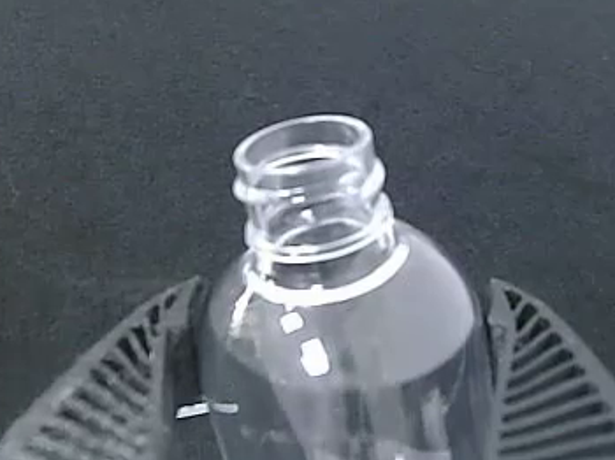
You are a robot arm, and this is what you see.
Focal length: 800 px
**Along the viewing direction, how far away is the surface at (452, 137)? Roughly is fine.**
Approximately 0.32m.

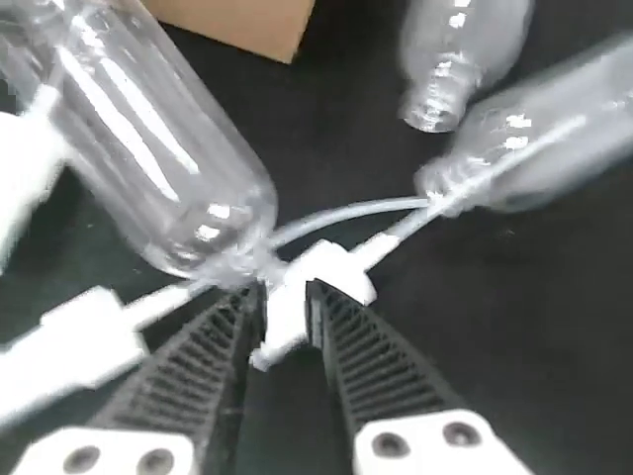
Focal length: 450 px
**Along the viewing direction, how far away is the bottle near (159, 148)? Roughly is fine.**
Approximately 0.13m.

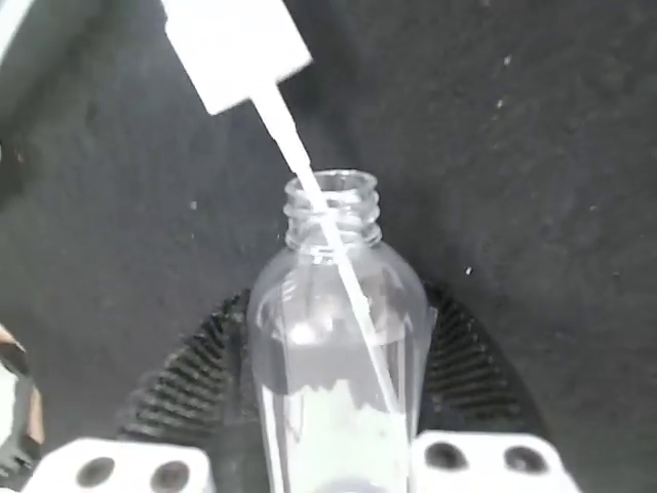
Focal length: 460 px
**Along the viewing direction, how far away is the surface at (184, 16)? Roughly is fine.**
Approximately 0.10m.

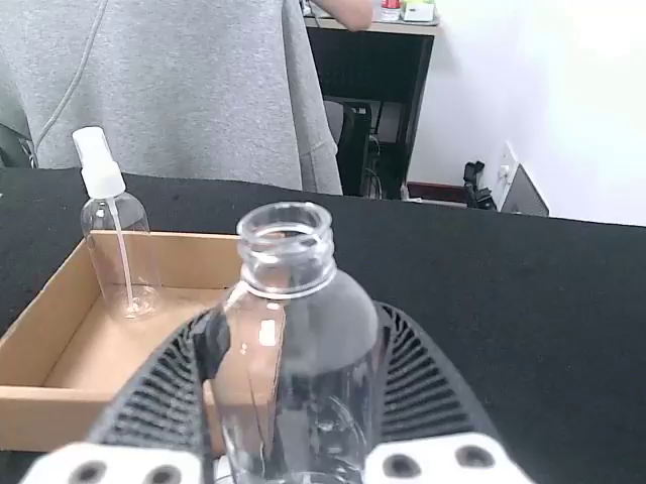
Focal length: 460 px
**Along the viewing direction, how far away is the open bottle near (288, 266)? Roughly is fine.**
Approximately 0.10m.

